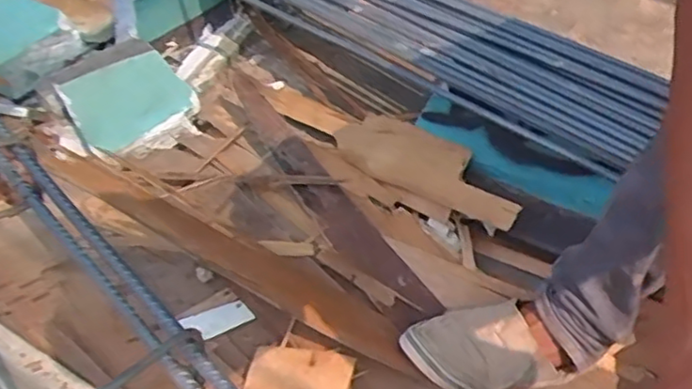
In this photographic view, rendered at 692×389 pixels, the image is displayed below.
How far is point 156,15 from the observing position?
3.654ft

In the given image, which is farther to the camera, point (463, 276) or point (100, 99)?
point (100, 99)

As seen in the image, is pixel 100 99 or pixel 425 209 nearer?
pixel 425 209

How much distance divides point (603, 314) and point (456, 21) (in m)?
0.442

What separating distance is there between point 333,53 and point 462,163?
390mm

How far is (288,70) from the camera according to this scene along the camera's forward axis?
113.8 centimetres

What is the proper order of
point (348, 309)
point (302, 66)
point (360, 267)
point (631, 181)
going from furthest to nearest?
point (302, 66) > point (360, 267) > point (348, 309) > point (631, 181)

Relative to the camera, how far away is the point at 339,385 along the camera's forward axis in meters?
0.650

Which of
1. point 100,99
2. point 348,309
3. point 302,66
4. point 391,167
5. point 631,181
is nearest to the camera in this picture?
point 631,181

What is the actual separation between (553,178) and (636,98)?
0.148 metres

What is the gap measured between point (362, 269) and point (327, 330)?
150 mm

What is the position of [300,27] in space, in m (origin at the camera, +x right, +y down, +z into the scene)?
(-0.078, -0.284, 1.135)

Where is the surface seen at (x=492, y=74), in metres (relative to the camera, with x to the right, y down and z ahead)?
(0.185, -0.152, 0.845)

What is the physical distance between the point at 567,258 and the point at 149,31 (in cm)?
79.2

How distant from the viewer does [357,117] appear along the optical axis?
100.2cm

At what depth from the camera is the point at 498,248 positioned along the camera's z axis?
0.861 metres

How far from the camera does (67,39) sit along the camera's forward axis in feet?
3.826

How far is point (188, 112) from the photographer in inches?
40.01

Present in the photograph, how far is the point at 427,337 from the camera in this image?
28.02 inches

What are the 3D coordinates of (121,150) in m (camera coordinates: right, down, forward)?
(-0.331, -0.064, 0.985)

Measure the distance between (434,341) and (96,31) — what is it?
84.4cm

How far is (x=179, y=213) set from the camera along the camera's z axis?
67.0cm
